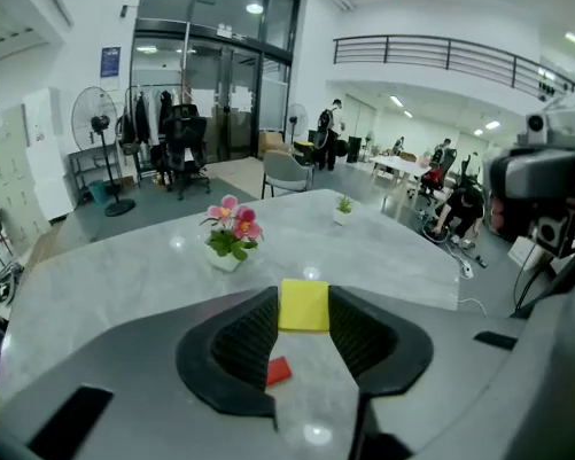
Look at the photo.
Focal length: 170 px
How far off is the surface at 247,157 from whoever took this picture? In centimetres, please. 392.3
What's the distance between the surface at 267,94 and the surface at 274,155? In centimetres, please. 327.4
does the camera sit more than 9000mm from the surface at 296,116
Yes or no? No
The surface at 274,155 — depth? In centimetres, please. 135.4
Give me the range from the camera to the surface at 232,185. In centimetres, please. 255.1
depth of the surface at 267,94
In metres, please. 3.352
